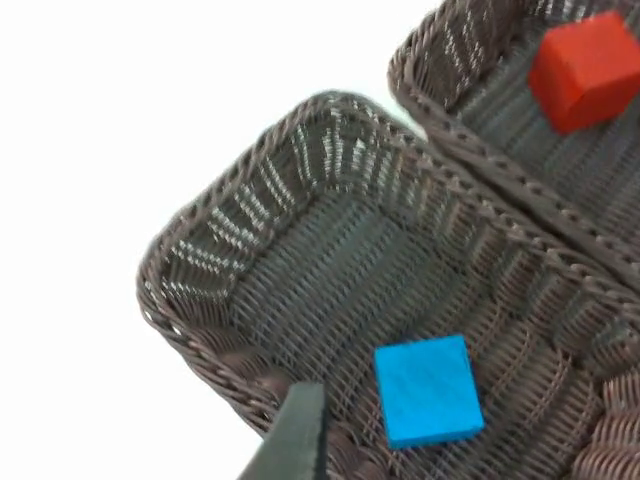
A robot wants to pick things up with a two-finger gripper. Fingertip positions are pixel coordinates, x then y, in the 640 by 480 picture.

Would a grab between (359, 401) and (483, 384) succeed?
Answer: Yes

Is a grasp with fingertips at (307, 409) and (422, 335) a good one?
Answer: No

